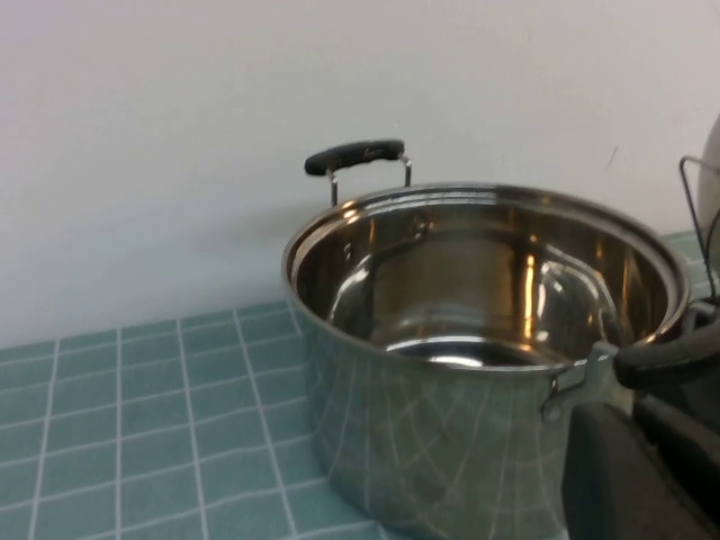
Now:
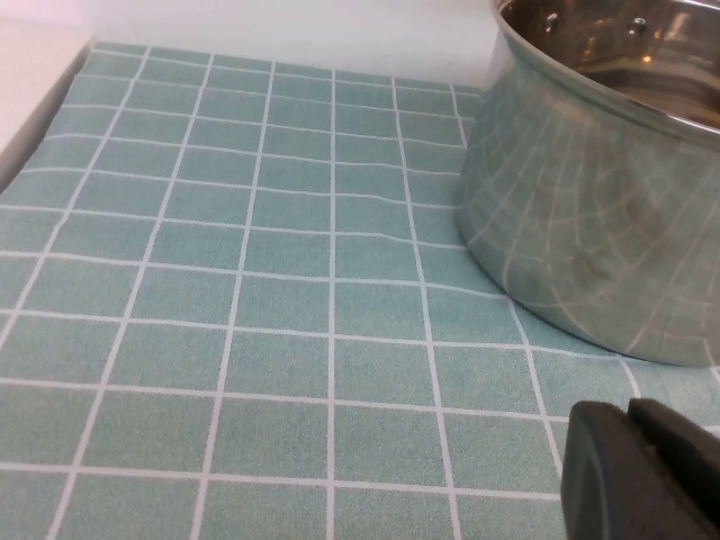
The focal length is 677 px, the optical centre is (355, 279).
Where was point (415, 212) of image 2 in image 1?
[277, 453]
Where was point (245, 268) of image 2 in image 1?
out of view
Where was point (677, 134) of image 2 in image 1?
[449, 373]
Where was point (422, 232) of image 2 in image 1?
[287, 474]
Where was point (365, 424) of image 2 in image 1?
out of view
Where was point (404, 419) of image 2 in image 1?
out of view
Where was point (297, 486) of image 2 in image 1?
out of view
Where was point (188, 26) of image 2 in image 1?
[27, 324]
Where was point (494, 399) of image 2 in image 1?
out of view
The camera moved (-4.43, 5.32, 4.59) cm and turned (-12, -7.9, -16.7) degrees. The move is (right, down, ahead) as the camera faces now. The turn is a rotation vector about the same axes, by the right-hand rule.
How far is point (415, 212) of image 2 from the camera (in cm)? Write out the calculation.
Same point in image 1: (277, 453)
Lens distortion: small
Corrected for the turn = (277, 453) rotated by (12, 7.9, 16.7) degrees = (346, 293)
Shift in y = 293 − 212 = 81 px
Pixels from centre = 293 − 279 = 14 px
Depth = (focal length × move down − pixels from centre × move ahead) ÷ shift = (677 × 5.32 − 14 × 4.59) ÷ 81 = (3601.64 − 64.26) ÷ 81 = 3537.38 ÷ 81 = 43.7 cm
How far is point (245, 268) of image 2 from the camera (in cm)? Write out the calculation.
Same point in image 1: out of view, so can't triangulate
Depth ≈ 37.2 cm
